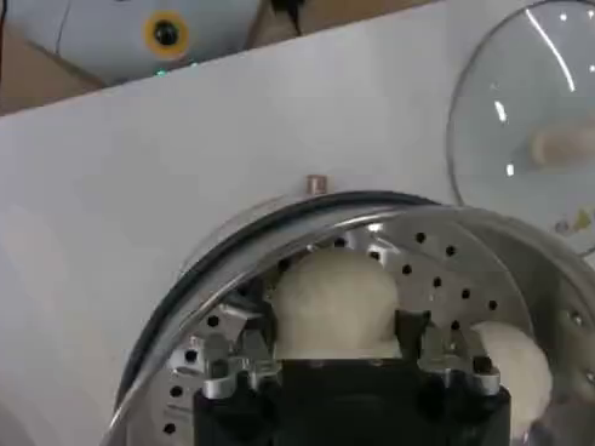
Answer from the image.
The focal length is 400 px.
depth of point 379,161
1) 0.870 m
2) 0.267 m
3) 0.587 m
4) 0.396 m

4) 0.396 m

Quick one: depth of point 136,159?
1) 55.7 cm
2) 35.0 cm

2) 35.0 cm

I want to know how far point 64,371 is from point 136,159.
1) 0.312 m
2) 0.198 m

2) 0.198 m

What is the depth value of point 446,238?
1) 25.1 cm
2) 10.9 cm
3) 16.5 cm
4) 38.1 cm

1) 25.1 cm

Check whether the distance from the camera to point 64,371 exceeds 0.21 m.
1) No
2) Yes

2) Yes

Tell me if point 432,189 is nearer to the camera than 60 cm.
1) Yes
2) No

1) Yes

